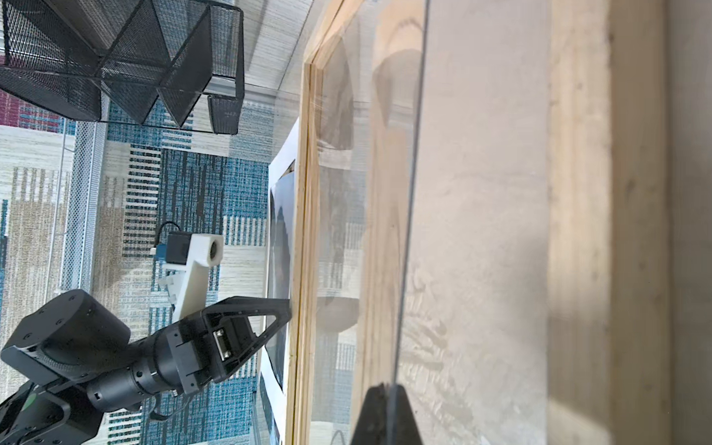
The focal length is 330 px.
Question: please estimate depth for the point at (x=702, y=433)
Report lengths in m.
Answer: about 0.060 m

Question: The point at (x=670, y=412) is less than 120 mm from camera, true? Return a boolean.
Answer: true

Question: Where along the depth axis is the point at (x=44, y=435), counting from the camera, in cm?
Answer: about 34.0 cm

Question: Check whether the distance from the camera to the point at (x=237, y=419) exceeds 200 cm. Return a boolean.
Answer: false

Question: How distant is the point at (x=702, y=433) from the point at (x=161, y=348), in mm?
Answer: about 393 mm

